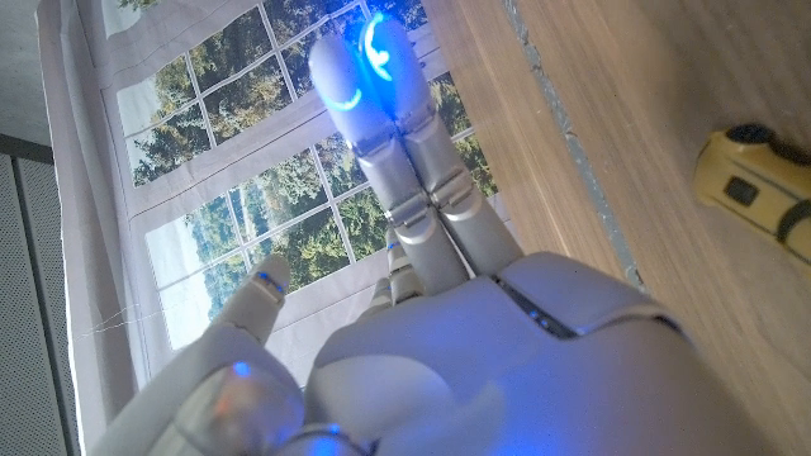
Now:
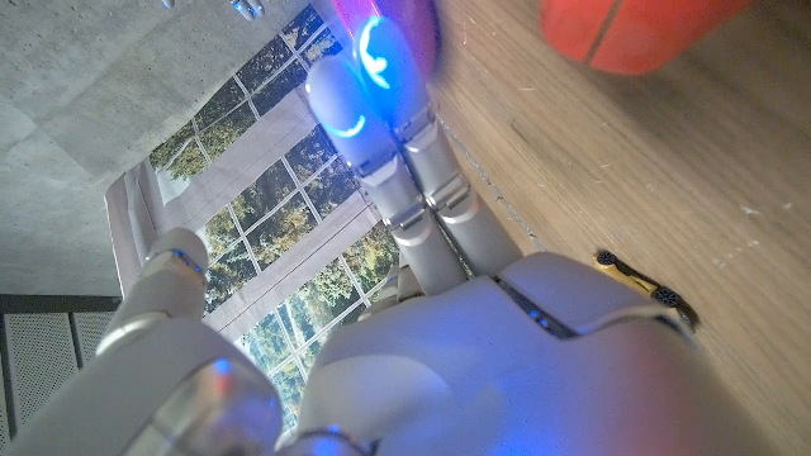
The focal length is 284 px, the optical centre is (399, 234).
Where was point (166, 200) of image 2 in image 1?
[110, 32]
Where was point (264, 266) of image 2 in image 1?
[220, 140]
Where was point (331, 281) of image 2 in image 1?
[296, 175]
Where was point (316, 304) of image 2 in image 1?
[274, 197]
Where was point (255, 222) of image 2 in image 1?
[216, 83]
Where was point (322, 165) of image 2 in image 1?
[308, 26]
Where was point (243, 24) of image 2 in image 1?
out of view
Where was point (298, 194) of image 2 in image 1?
[273, 58]
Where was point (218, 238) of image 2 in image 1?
[170, 94]
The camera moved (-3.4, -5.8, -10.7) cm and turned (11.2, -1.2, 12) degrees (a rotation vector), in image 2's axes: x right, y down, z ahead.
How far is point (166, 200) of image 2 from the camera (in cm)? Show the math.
Match in image 1: (110, 32)
Lens distortion: small, but non-square pixels can throw off triangulation
Depth ~ 87.3 cm
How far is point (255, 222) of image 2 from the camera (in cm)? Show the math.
Match in image 1: (216, 83)
Lens distortion: small, but non-square pixels can throw off triangulation
Depth ~ 76.9 cm
